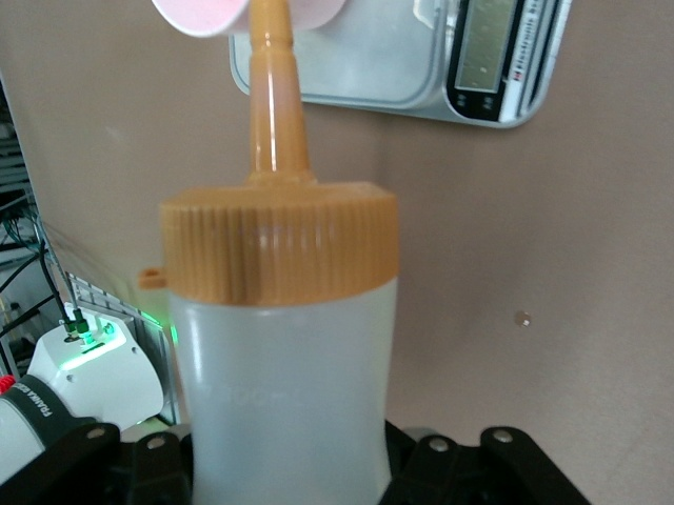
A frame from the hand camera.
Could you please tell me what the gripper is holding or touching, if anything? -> The gripper appears to be holding a translucent whitish squeeze bottle with an orange cap.
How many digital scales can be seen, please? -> There is one digital scale in view.
which one closer to camera, the spot at pixel column 36, row 436 or the spot at pixel column 149, row 452? Format: JSON -> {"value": "spot at pixel column 149, row 452"}
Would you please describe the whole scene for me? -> A squeeze bottle with an orange nozzle cap stands upright between black gripper fingers, in front of a plain brownish surface. A silver digital scale and part of a pinkish round item are at the top. On the left there is white equipment with glowing green lights, along with black cables and metal framework.
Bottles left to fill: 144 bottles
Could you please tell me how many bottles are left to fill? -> There are 144 bottles left to fill.
